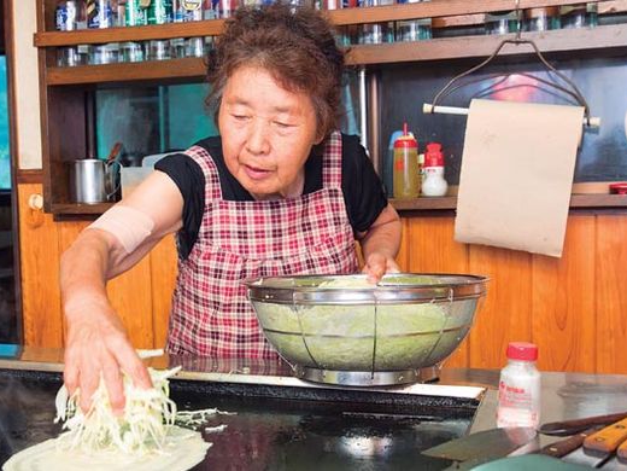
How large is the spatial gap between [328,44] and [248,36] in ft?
0.63

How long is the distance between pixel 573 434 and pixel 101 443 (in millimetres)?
696

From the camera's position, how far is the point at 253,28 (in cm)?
169

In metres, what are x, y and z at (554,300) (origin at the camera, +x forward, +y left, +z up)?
(2.75, -0.80, -0.21)

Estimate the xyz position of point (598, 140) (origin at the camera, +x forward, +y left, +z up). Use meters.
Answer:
(2.94, -1.01, 0.34)

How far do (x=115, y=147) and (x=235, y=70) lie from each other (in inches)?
68.5

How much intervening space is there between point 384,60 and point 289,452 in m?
1.81

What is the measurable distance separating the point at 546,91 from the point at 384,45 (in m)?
0.65

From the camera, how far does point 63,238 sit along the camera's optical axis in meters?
3.21

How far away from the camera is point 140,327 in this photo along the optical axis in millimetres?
3147

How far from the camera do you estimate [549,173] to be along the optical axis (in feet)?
8.39

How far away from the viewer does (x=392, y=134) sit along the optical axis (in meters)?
3.08

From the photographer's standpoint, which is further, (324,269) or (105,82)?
(105,82)

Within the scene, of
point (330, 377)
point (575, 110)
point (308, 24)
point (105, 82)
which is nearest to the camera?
point (330, 377)

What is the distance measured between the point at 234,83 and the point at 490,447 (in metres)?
0.91

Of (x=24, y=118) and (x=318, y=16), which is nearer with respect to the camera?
(x=318, y=16)

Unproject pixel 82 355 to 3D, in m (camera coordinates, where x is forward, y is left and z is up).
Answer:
(1.10, 0.32, -0.17)

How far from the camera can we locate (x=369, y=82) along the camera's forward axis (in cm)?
307

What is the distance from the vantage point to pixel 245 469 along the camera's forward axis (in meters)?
1.12

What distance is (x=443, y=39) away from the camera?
2.73 m

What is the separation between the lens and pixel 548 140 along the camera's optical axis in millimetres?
2552

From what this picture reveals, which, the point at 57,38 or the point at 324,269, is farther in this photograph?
the point at 57,38

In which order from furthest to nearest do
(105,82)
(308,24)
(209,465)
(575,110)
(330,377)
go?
(105,82) → (575,110) → (308,24) → (330,377) → (209,465)
